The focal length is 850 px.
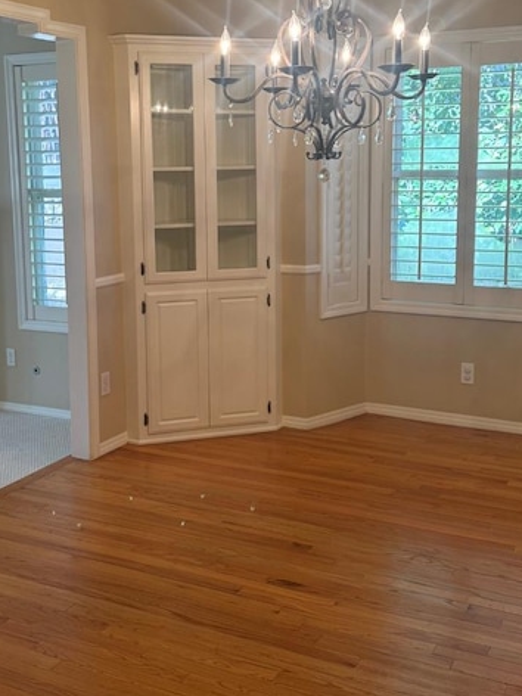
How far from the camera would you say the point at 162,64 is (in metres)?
4.74

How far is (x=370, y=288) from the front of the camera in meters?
5.47

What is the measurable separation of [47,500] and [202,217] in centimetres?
182

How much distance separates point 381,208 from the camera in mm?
5316

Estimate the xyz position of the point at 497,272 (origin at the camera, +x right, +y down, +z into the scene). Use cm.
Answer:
(141, -46, 508)

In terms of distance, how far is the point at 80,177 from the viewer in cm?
452

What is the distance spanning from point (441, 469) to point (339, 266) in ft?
4.57

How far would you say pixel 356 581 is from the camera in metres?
3.52

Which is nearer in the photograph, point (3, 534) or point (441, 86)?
point (3, 534)

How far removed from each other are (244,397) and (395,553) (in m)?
1.77

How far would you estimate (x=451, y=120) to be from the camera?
5020 millimetres

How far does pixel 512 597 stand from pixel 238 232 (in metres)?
2.63

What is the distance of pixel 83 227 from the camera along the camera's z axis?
4.57 meters

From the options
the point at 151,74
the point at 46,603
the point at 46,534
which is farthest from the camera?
the point at 151,74

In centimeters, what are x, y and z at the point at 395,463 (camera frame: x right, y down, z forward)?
(75, 63, 482)

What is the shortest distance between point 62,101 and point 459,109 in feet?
7.64

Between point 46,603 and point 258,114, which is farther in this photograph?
point 258,114

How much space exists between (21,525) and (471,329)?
287cm

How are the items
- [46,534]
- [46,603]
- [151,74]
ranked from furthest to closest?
1. [151,74]
2. [46,534]
3. [46,603]

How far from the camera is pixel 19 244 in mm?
5538

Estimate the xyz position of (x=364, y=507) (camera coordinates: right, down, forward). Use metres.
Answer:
(0.50, 0.77, 4.24)

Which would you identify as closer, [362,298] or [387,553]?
[387,553]

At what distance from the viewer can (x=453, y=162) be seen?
506 centimetres
